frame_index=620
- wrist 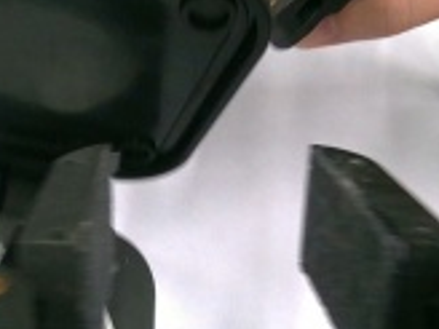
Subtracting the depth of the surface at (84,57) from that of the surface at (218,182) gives 15.7 centimeters.
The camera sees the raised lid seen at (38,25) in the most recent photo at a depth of 10.3 centimeters.
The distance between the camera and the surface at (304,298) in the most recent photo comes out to 25.9 centimeters.
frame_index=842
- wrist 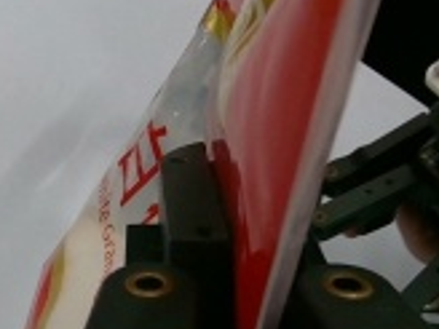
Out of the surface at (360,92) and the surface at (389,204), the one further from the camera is the surface at (360,92).
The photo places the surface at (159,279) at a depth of 7.6 centimeters.
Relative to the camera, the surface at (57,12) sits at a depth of 44.0 centimeters.
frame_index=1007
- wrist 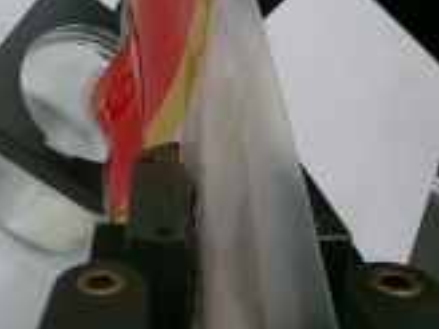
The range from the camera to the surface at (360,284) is 7.8 centimeters.
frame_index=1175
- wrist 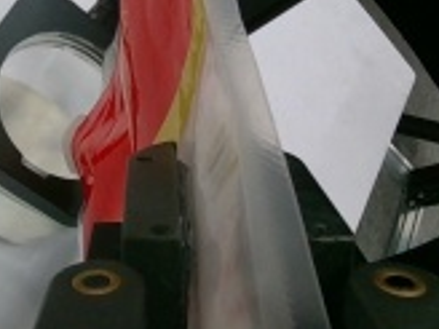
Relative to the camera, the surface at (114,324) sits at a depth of 6.7 centimeters.
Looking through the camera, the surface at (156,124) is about 14.0 centimeters away.
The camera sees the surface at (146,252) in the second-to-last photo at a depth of 8.3 centimeters.
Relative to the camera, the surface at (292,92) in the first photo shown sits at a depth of 30.6 centimeters.
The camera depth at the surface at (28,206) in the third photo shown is 23.4 centimeters.
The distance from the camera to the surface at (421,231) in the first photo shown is 7.9 centimeters.
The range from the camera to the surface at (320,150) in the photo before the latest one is 38.5 centimeters.
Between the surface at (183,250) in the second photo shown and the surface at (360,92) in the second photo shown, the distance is 49.5 centimeters.
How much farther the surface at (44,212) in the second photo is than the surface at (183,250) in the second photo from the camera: 25.3 centimeters.
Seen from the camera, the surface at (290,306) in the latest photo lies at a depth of 7.6 centimeters.
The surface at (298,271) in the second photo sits 8.0 centimeters from the camera.
